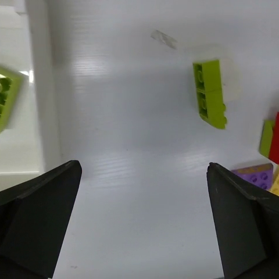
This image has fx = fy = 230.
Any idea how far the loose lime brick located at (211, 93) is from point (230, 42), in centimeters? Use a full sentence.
The actual distance between the loose lime brick located at (211, 93) and point (230, 42) is close to 7.1 centimeters.
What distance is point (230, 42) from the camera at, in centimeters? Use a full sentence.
The camera sees point (230, 42) at a depth of 26.4 centimeters.
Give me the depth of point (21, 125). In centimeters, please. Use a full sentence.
Point (21, 125) lies at roughly 26.6 centimeters from the camera.
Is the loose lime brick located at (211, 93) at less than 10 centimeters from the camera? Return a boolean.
False
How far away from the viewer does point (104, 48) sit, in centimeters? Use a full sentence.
Seen from the camera, point (104, 48) lies at a depth of 25.2 centimeters.
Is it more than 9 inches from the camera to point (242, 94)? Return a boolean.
True
